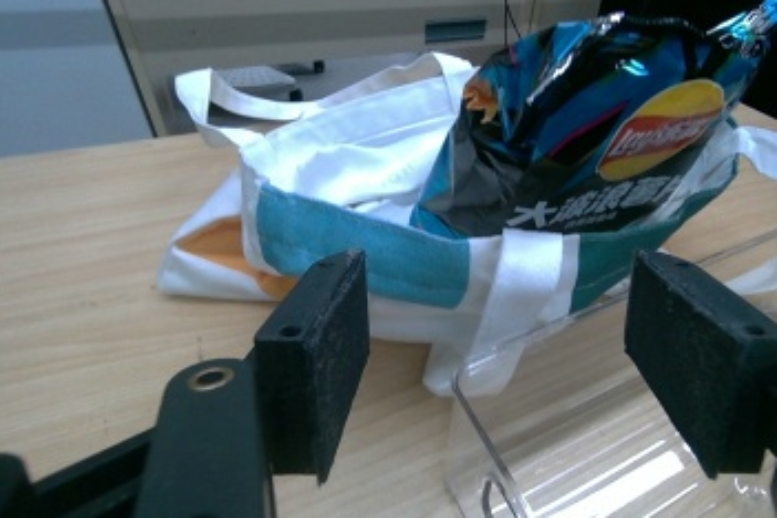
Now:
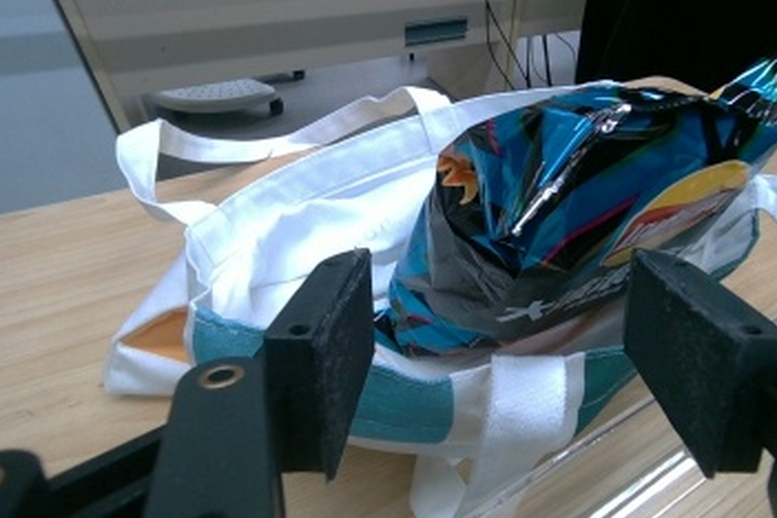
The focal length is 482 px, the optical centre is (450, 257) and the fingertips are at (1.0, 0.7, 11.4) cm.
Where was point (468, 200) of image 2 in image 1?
[488, 119]
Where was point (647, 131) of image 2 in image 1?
[637, 45]
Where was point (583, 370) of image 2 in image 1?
[577, 252]
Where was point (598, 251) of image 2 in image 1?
[594, 153]
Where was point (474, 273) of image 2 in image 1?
[491, 176]
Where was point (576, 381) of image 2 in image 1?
[571, 262]
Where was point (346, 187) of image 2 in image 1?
[374, 136]
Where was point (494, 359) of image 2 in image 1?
[505, 231]
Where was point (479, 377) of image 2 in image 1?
[492, 245]
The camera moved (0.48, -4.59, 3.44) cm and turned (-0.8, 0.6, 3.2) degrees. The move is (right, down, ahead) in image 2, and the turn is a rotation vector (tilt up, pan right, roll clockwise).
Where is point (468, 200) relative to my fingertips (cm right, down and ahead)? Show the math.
In image 1: (488, 119)
Lens distortion: small
With the camera's turn undone = (488, 119) rotated by (0.8, -0.6, -3.2) degrees = (475, 110)
Shift in y = 110 - 200 = -90 px
Pixels from centre = 110 - 257 = -147 px
Depth = (focal length * move down - pixels from centre * move ahead) / shift = (482 * (-4.59) - (-147) * 3.44) / (-90) = (-2212.38 - (-505.68)) / (-90) = -1706.7 / (-90) = 19.0 cm
Right of the camera = (x - centre x) * depth / focal length = (468 - 450) * 19.0 / 482 = 0.7 cm
Down from the camera = (y - centre y) * depth / focal length = (200 - 257) * 19.0 / 482 = -2.2 cm
Offset = (right, down, depth) - fingertips = (0.7, -2.2, 19.0) - (1.0, 0.7, 11.4) = (-0.3, -2.9, 7.6) cm
Between the fingers? no
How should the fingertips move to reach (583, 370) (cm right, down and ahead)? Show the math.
In image 1: (577, 252)
Lens distortion: small
With the camera's turn undone = (577, 252) rotated by (0.8, -0.6, -3.2) degrees = (571, 238)
Shift in y = 238 - 370 = -132 px
Pixels from centre = 238 - 257 = -19 px
Depth = (focal length * move down - pixels from centre * move ahead) / shift = (482 * (-4.59) - (-19) * 3.44) / (-132) = (-2212.38 - (-65.36)) / (-132) = -2147.02 / (-132) = 16.3 cm
Right of the camera = (x - centre x) * depth / focal length = (583 - 450) * 16.3 / 482 = 4.5 cm
Down from the camera = (y - centre y) * depth / focal length = (370 - 257) * 16.3 / 482 = 3.8 cm
Offset = (right, down, depth) - fingertips = (4.5, 3.8, 16.3) - (1.0, 0.7, 11.4) = (3.5, 3.1, 4.9) cm
Between the fingers? no
